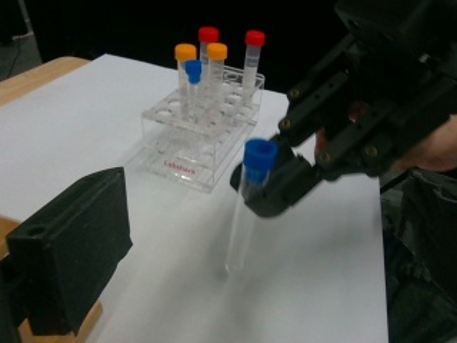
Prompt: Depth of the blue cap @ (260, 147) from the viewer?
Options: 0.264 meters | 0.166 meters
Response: 0.166 meters

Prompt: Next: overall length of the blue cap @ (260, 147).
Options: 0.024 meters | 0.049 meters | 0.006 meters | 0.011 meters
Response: 0.024 meters

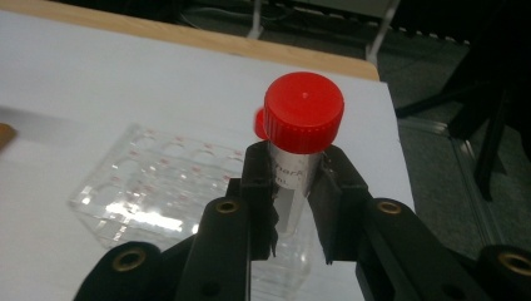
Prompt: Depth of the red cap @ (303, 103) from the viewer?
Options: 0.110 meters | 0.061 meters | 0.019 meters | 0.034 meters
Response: 0.061 meters

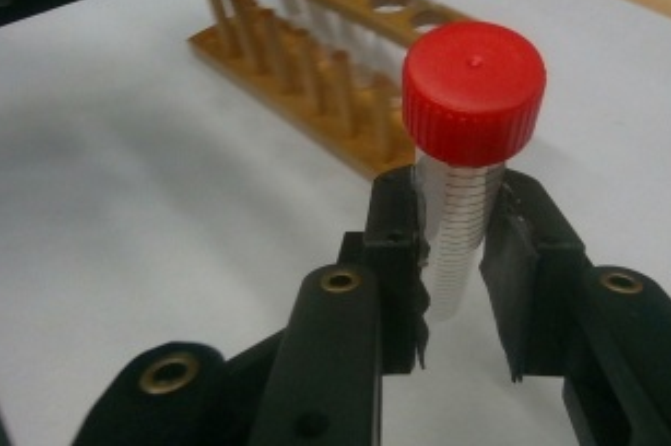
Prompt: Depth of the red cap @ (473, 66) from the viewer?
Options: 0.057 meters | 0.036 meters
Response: 0.057 meters

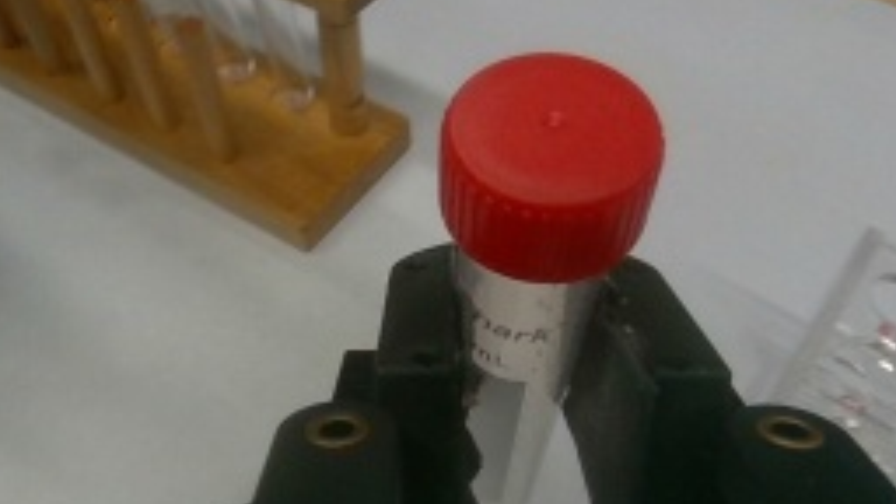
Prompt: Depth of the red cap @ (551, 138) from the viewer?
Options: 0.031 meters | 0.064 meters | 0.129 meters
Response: 0.064 meters

